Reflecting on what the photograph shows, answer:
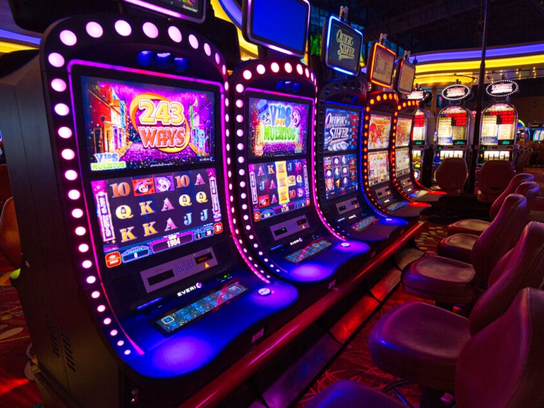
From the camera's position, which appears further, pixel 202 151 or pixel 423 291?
pixel 423 291

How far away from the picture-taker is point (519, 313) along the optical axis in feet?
2.20

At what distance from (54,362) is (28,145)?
1.02 meters

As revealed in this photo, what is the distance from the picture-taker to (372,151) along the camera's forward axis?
3.75m

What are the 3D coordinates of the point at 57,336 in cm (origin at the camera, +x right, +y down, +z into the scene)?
(-93, 58, 156)

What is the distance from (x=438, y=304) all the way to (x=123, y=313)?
7.85ft

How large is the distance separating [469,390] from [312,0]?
12.7 m

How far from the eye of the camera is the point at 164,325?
1377 mm

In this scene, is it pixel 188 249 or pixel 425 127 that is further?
pixel 425 127

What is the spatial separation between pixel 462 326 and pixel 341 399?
0.84 metres

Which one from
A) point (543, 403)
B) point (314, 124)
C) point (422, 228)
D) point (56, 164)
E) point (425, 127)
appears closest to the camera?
point (543, 403)

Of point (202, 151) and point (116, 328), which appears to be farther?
point (202, 151)

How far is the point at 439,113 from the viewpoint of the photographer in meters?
7.56

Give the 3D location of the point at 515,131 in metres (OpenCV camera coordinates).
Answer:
(5.19, -1.55, 6.90)

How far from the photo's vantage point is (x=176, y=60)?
146cm

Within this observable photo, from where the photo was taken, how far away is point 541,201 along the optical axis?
7.45 metres

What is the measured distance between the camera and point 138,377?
1.12 m

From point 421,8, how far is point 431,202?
8549mm

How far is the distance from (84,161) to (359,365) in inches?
81.9

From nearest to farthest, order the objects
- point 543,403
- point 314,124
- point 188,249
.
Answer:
point 543,403, point 188,249, point 314,124

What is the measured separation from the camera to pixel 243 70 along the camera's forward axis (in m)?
1.83

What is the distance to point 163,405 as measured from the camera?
1.25 m

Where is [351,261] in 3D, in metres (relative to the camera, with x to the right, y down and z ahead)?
(0.55, 0.39, 2.28)
